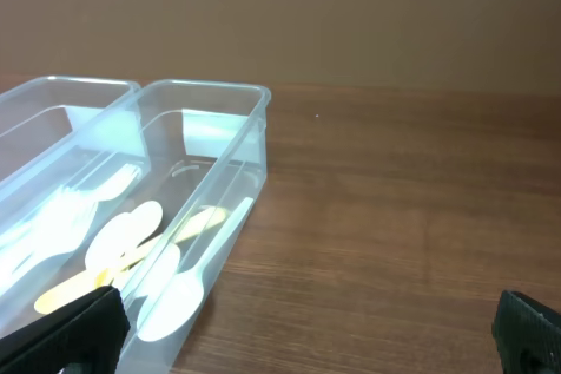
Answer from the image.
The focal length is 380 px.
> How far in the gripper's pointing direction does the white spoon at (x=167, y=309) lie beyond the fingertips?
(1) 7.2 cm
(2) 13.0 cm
2
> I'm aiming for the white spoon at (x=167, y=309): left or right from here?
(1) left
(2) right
1
